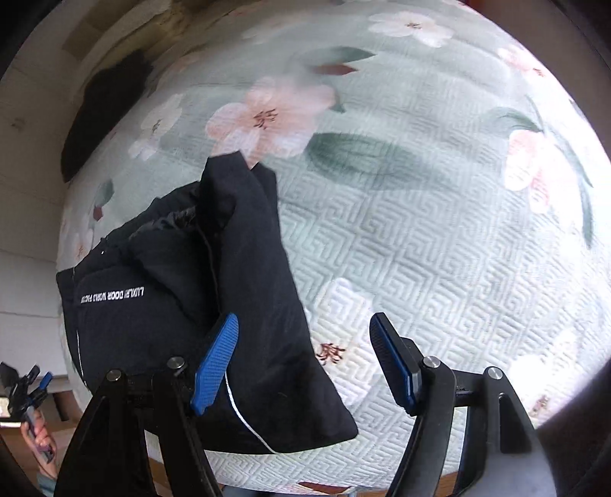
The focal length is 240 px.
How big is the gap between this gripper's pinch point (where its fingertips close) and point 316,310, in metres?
0.104

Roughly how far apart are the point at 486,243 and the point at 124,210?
1.982ft

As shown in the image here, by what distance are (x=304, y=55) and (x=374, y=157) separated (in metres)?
0.295

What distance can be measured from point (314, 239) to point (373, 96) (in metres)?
0.230

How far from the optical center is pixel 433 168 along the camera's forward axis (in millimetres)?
230

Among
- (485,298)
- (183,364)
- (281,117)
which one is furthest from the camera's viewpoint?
(281,117)

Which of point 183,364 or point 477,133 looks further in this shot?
point 477,133

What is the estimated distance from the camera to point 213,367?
83mm

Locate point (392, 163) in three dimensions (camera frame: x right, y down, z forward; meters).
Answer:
(0.101, -0.103, 0.245)

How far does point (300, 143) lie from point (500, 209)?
0.264 meters

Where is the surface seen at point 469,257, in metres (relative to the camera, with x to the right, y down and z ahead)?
(0.171, 0.005, 0.201)

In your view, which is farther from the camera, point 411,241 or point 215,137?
point 215,137

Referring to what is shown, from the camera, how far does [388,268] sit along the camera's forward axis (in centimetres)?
22.2

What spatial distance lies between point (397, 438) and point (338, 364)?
0.362 ft

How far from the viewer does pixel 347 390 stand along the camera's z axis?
0.203m

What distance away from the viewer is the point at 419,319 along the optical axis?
0.202 meters

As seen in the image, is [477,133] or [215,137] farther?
[215,137]

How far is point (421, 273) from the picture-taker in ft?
0.697

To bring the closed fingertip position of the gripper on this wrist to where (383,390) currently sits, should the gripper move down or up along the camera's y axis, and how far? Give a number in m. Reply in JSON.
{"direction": "down", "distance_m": 0.097}

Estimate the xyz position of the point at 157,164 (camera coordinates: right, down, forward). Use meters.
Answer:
(-0.288, -0.174, 0.370)

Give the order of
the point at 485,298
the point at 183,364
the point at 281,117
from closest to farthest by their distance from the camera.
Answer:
the point at 183,364
the point at 485,298
the point at 281,117

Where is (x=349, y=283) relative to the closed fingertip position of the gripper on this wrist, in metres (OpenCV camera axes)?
(0.043, -0.007, 0.100)

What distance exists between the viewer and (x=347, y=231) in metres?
0.245

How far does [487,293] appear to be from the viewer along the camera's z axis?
0.188 m

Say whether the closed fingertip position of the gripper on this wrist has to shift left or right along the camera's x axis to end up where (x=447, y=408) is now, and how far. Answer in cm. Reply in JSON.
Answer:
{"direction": "right", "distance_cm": 4.2}

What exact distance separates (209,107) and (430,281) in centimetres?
46.7

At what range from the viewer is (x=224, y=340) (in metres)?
0.103
